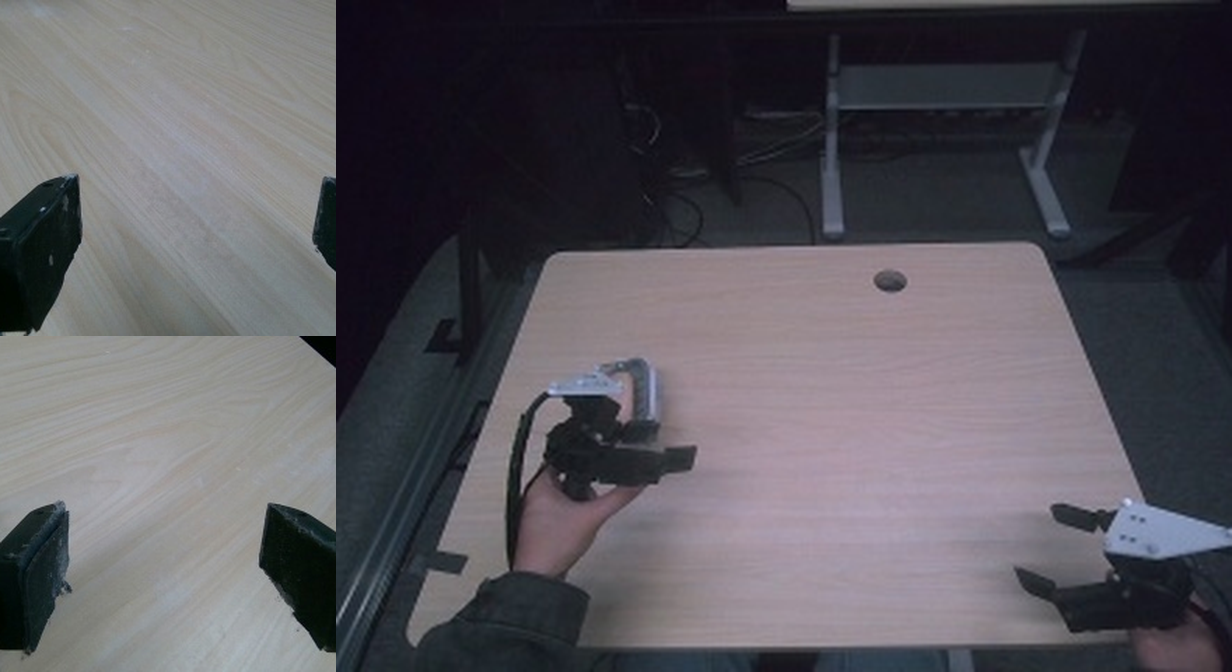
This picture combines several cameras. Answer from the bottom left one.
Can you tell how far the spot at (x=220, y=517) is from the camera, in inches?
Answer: About 10.1 in
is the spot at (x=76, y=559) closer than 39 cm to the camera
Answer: Yep
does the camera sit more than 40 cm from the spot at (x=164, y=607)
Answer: Nope
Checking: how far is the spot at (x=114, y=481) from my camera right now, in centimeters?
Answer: About 23.0 cm
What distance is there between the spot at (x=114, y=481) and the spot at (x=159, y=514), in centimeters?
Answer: About 4.3 cm
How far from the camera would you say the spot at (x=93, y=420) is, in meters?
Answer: About 0.251 m
